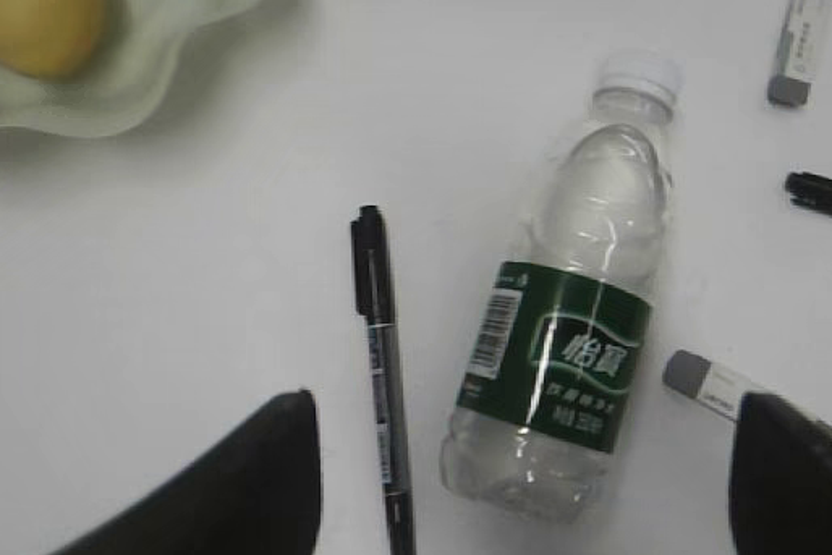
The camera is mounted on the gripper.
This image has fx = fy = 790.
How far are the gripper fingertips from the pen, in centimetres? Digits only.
19.3

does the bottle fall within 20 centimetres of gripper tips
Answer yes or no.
Yes

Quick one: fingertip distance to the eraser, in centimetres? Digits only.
20.2

